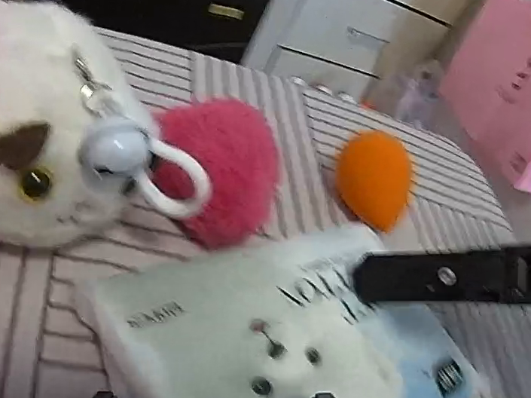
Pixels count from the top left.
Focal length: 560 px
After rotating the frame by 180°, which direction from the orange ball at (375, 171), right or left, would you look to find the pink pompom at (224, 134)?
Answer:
Right
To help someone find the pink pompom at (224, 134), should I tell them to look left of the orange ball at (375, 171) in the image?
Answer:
Yes
